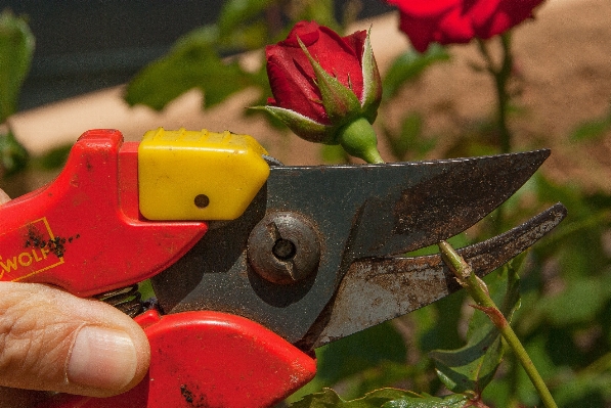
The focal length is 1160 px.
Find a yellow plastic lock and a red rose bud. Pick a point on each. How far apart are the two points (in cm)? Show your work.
Yellow plastic lock: at (199, 174), depth ≈ 25.2 cm
Red rose bud: at (322, 82), depth ≈ 25.6 cm
Gap in the image plane ≈ 3.4 cm
Depth gap = 25.6 − 25.2 = 0.4 cm
Straight-line distance = √(gap in the image plane² + depth gap²) = √(3.4² + 0.4²) = 3.4 cm
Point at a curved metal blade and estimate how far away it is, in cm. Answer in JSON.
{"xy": [340, 230], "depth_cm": 26.0}
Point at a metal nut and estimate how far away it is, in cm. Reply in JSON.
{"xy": [284, 247], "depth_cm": 26.0}
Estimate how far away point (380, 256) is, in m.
0.262
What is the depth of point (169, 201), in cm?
25.5
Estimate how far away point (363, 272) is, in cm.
26.3
